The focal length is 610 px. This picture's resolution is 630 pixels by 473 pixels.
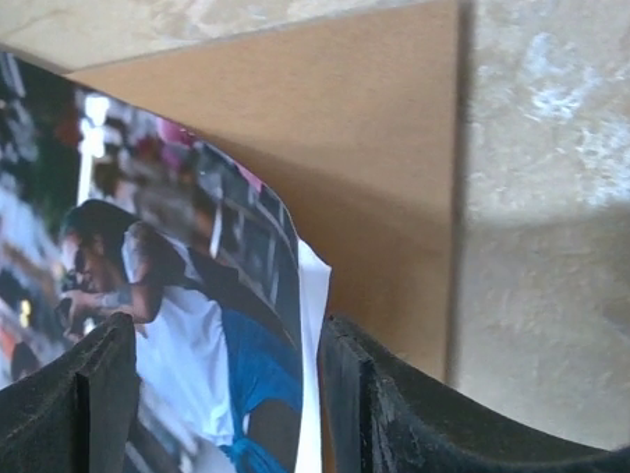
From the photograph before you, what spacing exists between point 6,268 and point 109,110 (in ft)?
0.453

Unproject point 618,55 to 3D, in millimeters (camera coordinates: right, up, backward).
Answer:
(67, 40, -146)

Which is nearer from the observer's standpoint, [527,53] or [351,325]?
[351,325]

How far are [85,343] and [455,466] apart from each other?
3.16 inches

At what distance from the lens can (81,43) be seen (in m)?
0.271

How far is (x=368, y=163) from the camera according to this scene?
184mm

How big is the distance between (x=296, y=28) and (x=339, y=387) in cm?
12.3

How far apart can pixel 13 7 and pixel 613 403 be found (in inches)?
12.66

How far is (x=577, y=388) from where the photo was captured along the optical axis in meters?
0.157

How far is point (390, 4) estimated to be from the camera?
178 mm

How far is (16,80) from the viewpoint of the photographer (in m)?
0.303

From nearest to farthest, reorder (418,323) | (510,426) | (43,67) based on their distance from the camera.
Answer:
(510,426) < (418,323) < (43,67)

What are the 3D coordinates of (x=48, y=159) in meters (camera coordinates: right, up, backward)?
(-0.133, 0.038, -0.288)

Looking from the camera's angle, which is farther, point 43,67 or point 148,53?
point 43,67

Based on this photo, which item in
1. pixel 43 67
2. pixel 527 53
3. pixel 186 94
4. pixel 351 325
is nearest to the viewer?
pixel 351 325

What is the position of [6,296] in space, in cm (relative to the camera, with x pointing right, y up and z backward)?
(-18.1, -3.5, -33.4)

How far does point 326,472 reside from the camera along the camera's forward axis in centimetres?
19.9

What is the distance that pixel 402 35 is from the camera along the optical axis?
17.5cm

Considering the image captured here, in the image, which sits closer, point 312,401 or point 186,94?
point 312,401

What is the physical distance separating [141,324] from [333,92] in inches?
5.01

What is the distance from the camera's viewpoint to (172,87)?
23.4 cm

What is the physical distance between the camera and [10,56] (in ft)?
1.007
